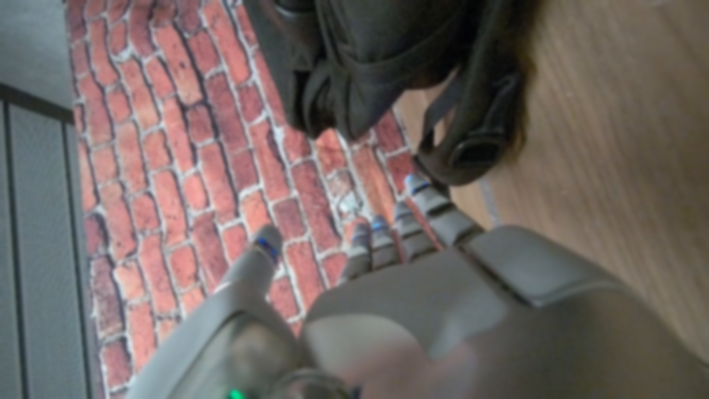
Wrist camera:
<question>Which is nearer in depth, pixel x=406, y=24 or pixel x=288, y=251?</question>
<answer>pixel x=406, y=24</answer>
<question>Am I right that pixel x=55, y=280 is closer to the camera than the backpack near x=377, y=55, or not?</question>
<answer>no</answer>
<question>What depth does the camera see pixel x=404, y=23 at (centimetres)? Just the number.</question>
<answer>10.6</answer>
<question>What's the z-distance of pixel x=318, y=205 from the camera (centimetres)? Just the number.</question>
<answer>55.2</answer>
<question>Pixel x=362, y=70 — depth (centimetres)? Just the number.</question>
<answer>13.0</answer>
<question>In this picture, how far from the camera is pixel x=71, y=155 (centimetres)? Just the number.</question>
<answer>124.7</answer>
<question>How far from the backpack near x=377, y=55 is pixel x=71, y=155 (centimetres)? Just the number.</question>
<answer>181.8</answer>
